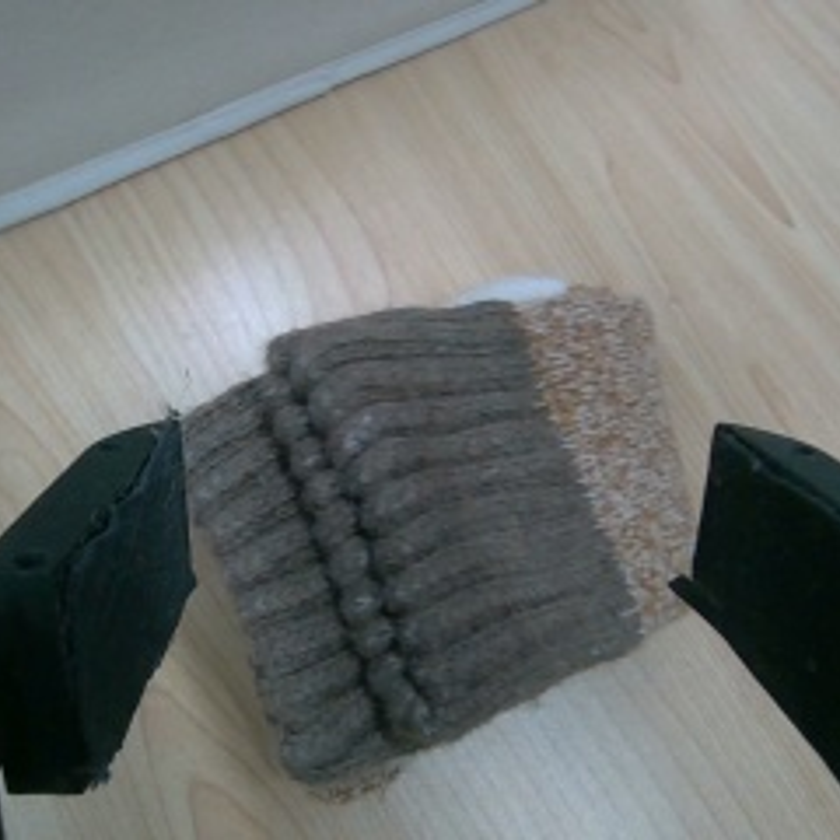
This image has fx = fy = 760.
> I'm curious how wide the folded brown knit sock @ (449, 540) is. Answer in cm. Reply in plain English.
The physical width of the folded brown knit sock @ (449, 540) comes out to 8.1 cm.
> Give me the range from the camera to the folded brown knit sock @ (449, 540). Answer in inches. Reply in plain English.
The estimated depth of the folded brown knit sock @ (449, 540) from the camera is 5.8 in.
